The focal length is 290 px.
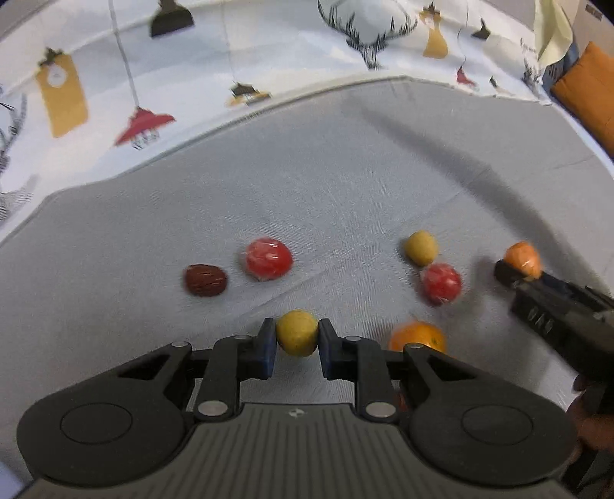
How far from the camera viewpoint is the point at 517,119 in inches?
15.23

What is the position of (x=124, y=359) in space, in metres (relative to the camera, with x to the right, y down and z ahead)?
(-0.120, 0.071, 0.162)

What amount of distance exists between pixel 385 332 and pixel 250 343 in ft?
0.369

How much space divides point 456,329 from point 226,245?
0.610 ft

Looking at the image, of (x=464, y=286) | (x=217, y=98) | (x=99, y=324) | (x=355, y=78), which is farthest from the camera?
(x=355, y=78)

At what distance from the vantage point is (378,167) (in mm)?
263

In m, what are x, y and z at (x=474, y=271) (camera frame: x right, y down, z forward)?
(0.149, 0.013, 0.210)

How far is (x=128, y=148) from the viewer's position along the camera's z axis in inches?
10.58

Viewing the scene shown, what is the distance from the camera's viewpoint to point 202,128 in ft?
0.930

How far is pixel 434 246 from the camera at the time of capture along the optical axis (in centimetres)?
20.7

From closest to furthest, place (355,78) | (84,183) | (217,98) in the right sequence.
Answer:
1. (84,183)
2. (217,98)
3. (355,78)

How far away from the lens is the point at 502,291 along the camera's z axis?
201mm

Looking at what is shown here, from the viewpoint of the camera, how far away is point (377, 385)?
0.071 meters

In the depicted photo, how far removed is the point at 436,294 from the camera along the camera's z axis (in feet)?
0.619

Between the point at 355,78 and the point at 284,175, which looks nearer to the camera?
the point at 284,175

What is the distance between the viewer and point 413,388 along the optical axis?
78 millimetres

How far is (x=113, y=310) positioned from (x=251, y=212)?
136 millimetres

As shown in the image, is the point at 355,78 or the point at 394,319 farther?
the point at 355,78

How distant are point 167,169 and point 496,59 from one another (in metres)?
0.752

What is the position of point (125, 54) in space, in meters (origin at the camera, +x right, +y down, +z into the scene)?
(-0.215, -0.250, 0.237)

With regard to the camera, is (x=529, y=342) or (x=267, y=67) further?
(x=267, y=67)

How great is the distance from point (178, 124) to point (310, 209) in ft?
0.650

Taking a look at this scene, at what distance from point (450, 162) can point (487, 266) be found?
12.6cm
